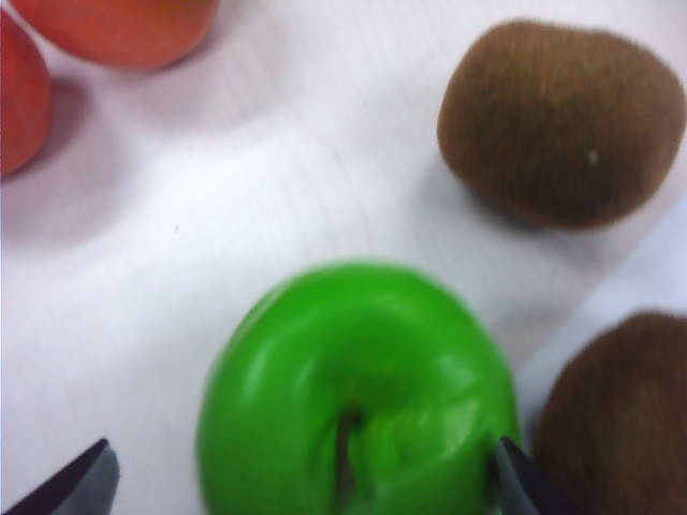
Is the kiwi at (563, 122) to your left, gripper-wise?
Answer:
No
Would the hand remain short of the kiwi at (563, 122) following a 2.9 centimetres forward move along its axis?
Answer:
Yes
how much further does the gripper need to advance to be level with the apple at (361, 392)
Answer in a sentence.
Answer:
Ignoring sideways offset, the apple at (361, 392) is ahead of the fingertips along the tool axis by 1.3 centimetres.
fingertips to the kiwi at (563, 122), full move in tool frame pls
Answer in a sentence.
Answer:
In the end effector's frame, the offset from the fingertips to the kiwi at (563, 122) is 6.6 centimetres to the right, 4.3 centimetres up and 7.2 centimetres forward.
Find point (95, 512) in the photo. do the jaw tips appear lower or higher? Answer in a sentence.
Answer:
The jaw tips are higher in the photo.
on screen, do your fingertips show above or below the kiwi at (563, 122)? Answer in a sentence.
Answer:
The fingertips appear below the kiwi at (563, 122) in the picture.
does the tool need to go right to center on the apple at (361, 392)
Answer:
Yes
